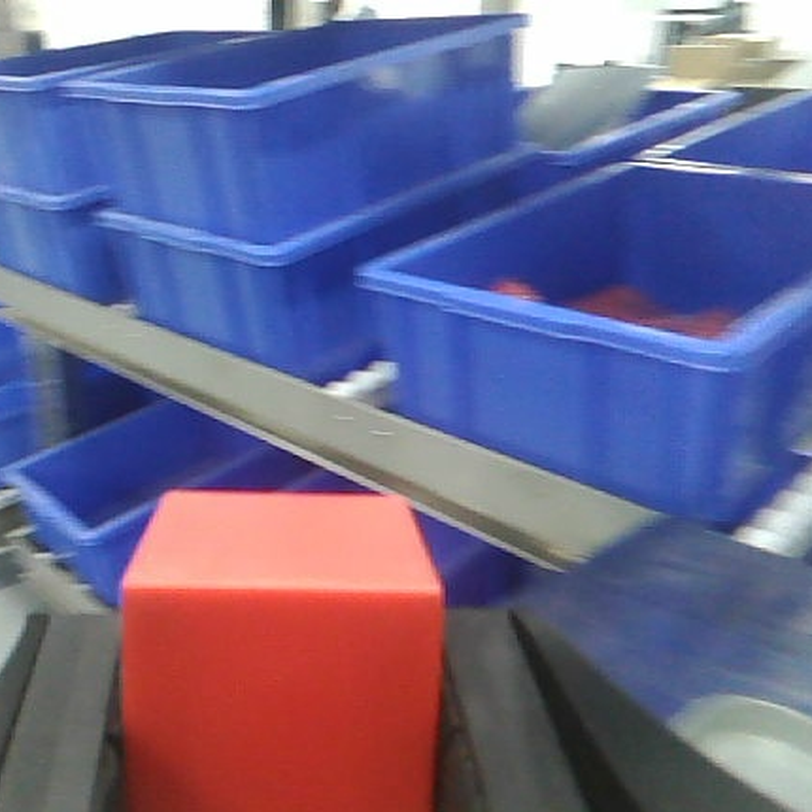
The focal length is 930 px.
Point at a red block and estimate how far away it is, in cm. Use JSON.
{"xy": [282, 682], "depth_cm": 10.2}
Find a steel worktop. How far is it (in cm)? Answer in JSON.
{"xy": [693, 588], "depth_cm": 65.3}
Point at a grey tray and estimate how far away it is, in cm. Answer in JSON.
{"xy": [788, 746], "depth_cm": 46.2}
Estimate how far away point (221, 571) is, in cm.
10.1
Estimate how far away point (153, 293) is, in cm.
122.9
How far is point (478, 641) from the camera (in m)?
0.109
